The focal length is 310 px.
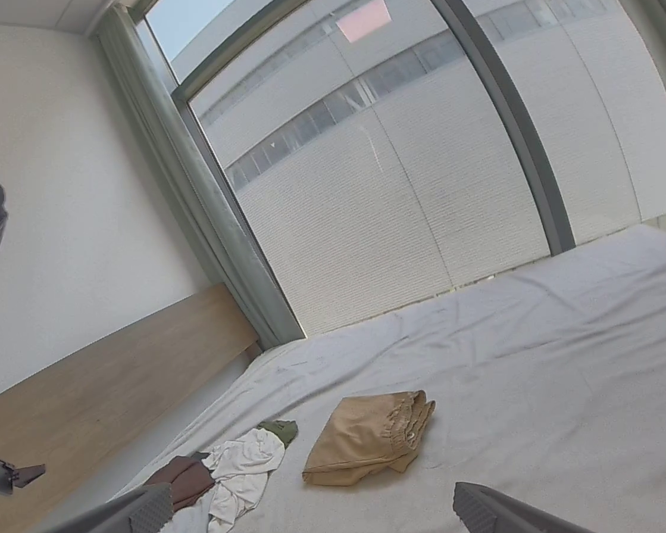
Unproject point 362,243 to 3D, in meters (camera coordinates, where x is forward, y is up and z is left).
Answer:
(1.560, 0.114, -0.148)

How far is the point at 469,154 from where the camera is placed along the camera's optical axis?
4.359 ft

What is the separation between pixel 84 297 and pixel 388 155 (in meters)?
1.479

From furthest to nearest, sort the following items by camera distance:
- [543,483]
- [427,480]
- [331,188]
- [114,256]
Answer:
[331,188] → [114,256] → [427,480] → [543,483]

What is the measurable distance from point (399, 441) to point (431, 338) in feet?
1.684

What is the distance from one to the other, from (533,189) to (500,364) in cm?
95.7

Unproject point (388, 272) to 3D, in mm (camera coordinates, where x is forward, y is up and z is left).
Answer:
(1533, -26, -274)

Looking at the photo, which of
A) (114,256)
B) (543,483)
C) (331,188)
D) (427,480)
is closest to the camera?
(543,483)

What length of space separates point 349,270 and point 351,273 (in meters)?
0.017

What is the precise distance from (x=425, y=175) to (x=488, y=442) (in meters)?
1.222

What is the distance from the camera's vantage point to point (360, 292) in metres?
1.598

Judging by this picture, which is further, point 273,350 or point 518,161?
point 273,350

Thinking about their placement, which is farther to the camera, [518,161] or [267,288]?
[267,288]

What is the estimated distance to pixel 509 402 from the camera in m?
0.493

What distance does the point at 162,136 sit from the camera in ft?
5.111

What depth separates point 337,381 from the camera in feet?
2.968

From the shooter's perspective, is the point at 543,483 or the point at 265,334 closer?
the point at 543,483

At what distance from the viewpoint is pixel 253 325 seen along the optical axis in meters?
1.701

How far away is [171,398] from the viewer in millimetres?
1098

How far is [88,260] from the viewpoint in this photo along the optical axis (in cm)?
112.9

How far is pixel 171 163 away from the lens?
1581 mm

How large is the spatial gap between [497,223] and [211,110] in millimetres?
1662

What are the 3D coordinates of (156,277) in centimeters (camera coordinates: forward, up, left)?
(140.9, -3.0, 87.7)
